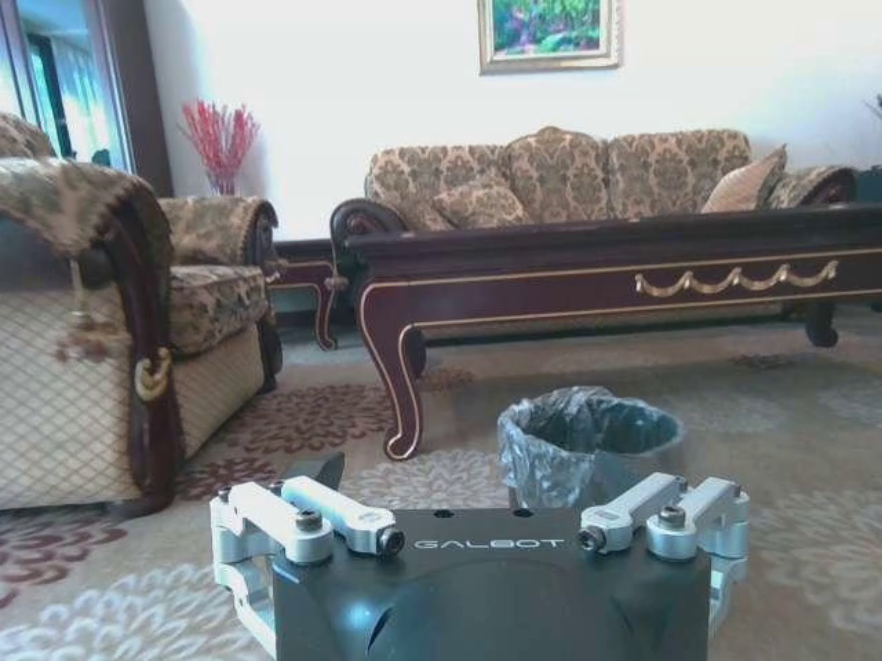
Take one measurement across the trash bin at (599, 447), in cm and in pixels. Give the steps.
Actual span ≈ 20.6 cm
Opposite edges: (499, 447), (681, 447)
Span in the image = 681 - 499 = 182 px
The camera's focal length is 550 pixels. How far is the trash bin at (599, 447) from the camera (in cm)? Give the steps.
Distance = focal length · actual span / span in the image = 550 · 20.6 / 182 = 62.3 cm
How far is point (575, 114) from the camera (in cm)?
309.4
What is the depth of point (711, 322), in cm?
241.5
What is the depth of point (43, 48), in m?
2.60
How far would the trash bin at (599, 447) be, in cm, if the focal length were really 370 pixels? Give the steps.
Distance = focal length · actual span / span in the image = 370 · 20.6 / 182 = 41.9 cm
